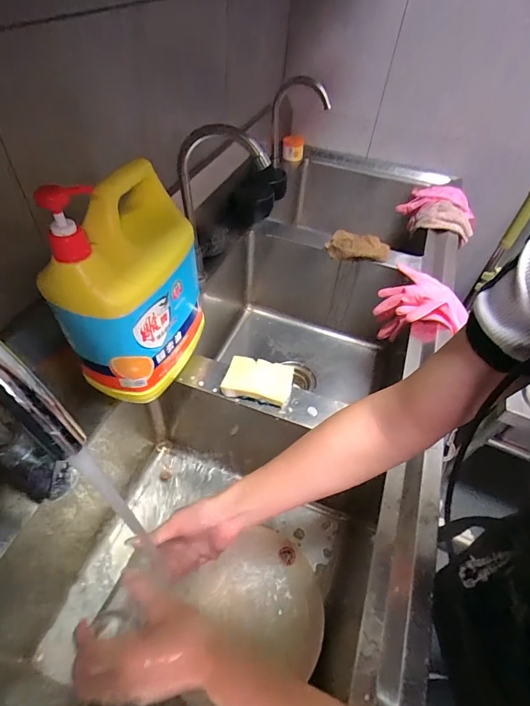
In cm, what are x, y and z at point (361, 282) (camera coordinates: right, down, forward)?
(24.0, -17.6, 96.6)

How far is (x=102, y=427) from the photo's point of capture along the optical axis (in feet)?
1.956

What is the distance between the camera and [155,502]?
775 mm

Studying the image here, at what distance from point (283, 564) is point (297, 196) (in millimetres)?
1122

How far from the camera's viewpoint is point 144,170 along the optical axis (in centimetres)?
47.9

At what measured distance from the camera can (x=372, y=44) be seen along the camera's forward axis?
44.24 inches

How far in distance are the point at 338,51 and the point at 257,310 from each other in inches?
30.44

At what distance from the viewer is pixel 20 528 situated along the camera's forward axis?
484mm

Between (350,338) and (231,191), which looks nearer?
(231,191)

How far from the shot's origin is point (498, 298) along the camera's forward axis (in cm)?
28.7

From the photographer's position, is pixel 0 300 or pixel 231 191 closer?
pixel 0 300

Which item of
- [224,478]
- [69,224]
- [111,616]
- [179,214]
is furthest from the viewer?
[224,478]

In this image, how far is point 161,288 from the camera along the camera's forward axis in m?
0.491

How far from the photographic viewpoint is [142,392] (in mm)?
561

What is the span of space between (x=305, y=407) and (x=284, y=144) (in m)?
0.940

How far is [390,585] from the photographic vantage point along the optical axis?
460mm

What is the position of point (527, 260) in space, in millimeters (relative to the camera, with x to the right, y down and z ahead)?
(180, -63, 266)

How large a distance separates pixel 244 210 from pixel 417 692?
966mm

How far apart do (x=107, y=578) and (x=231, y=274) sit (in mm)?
735

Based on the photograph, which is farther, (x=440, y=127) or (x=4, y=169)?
(x=440, y=127)

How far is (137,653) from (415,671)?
287 millimetres

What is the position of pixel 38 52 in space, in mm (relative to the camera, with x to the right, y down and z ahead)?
(-285, -378, 487)

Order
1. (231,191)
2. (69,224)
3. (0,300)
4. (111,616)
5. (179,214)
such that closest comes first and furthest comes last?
(111,616), (69,224), (0,300), (179,214), (231,191)
